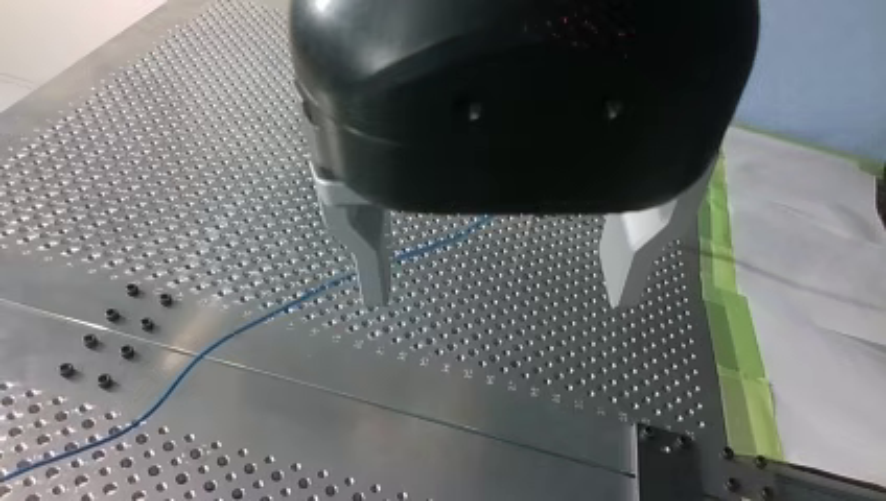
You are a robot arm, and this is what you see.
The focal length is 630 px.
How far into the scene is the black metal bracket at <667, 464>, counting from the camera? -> 20.6 inches.
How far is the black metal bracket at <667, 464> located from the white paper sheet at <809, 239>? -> 18.5 inches.
